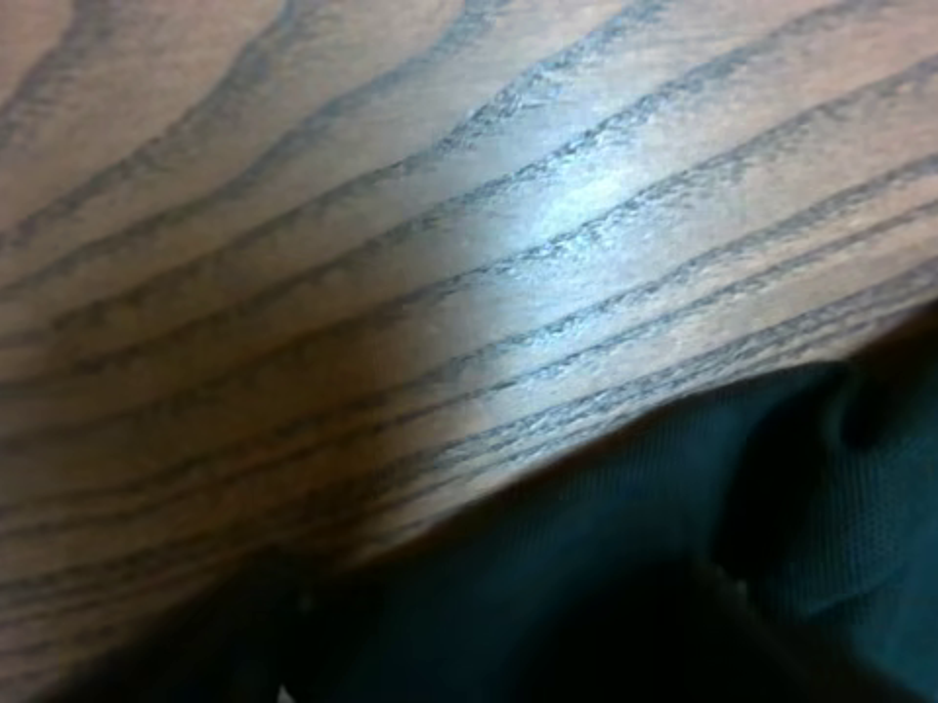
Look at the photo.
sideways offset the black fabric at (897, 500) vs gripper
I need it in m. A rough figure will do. Approximately 0.06 m to the right.
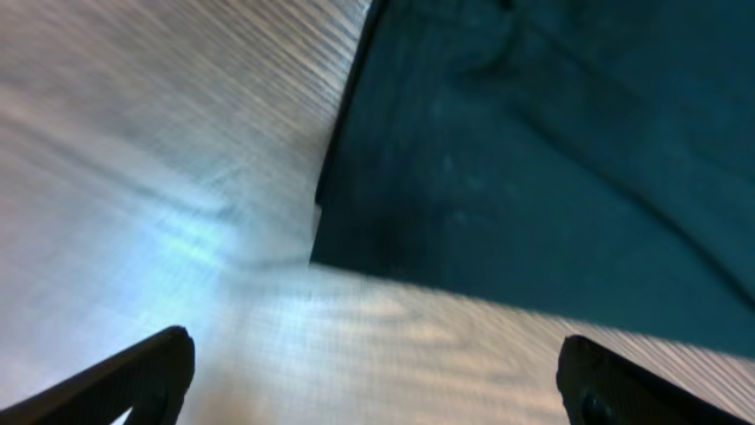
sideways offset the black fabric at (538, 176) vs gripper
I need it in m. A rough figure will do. Approximately 0.07 m to the right.
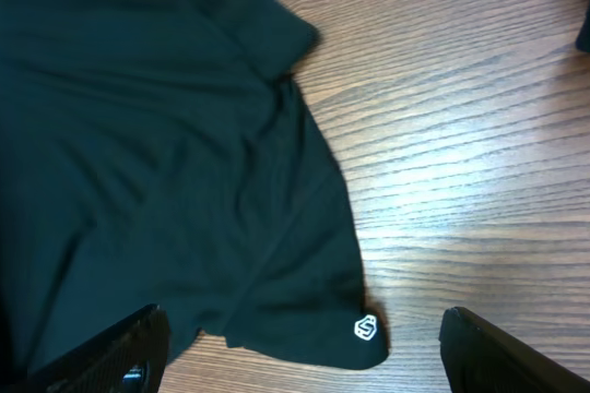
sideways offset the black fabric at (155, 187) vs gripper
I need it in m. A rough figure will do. Approximately 0.15 m to the left.
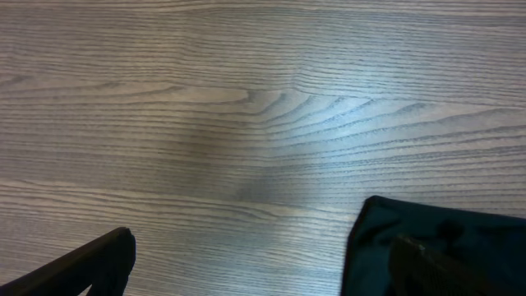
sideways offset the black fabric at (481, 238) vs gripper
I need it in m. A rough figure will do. Approximately 0.23 m to the right.
